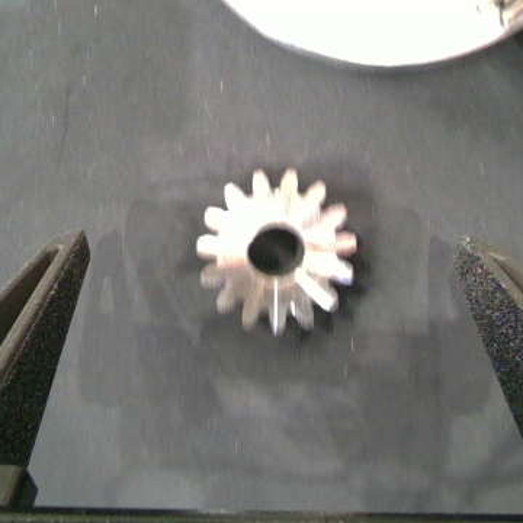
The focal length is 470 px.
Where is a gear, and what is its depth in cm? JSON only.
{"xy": [279, 244], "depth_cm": 13.6}
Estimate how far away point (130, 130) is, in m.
0.15
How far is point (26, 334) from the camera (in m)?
0.09
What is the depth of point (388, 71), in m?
0.15
